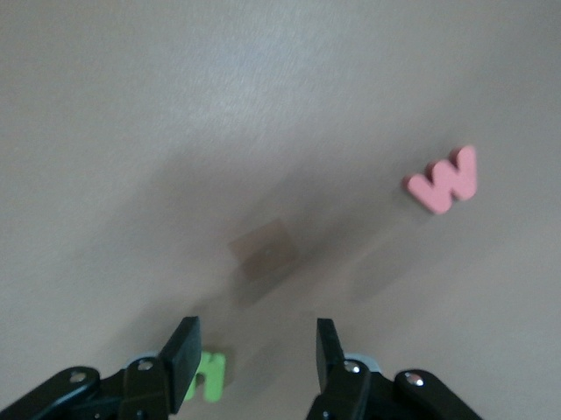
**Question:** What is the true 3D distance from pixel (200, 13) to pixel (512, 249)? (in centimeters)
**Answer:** I'd say 20.0 cm.

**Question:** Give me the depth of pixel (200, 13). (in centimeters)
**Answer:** It's roughly 15.5 cm from the lens.

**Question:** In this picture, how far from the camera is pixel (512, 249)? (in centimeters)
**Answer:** 18.3 cm or so.

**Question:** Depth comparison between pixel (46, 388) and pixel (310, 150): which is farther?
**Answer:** Looks like pixel (310, 150).

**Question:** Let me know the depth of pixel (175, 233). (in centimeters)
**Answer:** About 17.2 cm from the camera.

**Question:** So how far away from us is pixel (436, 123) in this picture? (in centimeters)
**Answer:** Close to 16.9 cm.

